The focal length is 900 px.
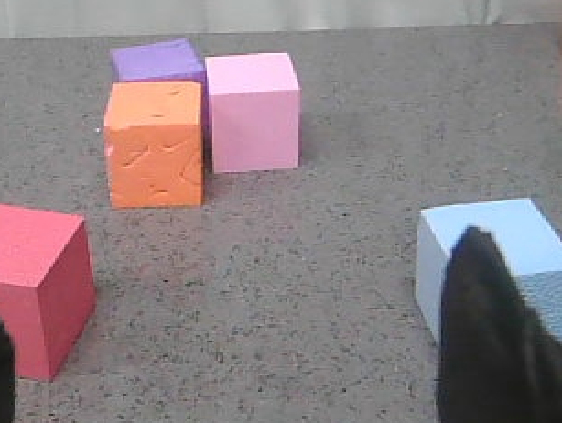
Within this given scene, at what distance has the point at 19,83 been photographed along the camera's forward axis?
0.74 m

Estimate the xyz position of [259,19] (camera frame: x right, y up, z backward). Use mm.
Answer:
(-20, 178, -822)

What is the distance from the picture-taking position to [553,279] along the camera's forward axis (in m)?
0.43

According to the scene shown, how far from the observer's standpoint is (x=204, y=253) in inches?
21.35

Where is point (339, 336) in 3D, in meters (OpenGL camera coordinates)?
(0.031, -0.065, -0.481)

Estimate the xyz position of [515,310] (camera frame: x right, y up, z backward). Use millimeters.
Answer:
(25, -10, -99)

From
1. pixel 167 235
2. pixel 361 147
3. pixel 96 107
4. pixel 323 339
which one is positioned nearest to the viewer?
pixel 323 339

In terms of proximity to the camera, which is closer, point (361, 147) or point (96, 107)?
point (361, 147)

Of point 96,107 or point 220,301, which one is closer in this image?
point 220,301

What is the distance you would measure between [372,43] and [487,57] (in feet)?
0.33

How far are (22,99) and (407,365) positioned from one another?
0.41 m

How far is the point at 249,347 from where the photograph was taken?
18.70 inches

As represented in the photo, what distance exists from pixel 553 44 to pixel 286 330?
0.44m

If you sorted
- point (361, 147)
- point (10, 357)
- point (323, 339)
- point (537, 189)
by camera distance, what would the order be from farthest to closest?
1. point (361, 147)
2. point (537, 189)
3. point (323, 339)
4. point (10, 357)

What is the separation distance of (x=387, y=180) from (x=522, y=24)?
1.004 feet

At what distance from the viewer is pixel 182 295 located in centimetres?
51.0

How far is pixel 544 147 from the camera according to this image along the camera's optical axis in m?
0.64

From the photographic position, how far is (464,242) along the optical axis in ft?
0.37

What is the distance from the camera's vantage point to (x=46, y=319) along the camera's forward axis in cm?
43.7

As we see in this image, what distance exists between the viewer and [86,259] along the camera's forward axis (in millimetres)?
478

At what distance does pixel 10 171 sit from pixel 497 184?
1.097 feet

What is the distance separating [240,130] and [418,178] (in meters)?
0.12
